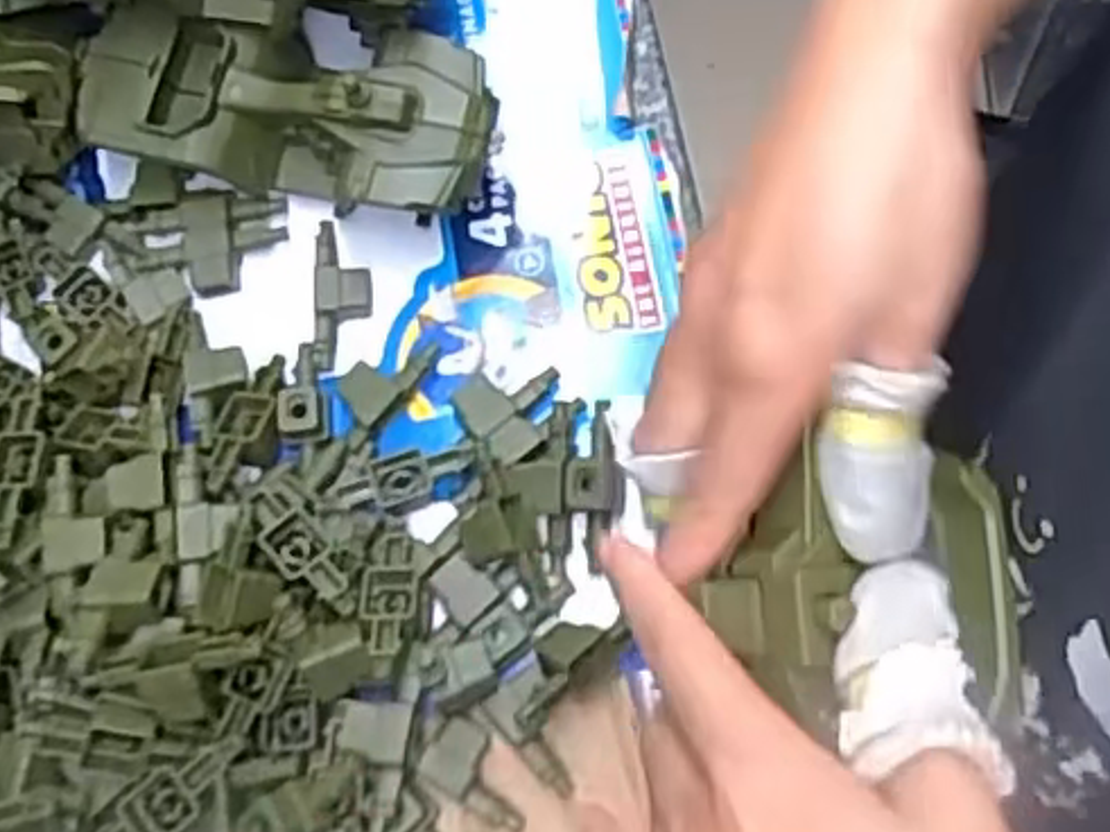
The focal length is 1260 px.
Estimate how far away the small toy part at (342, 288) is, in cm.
55.5
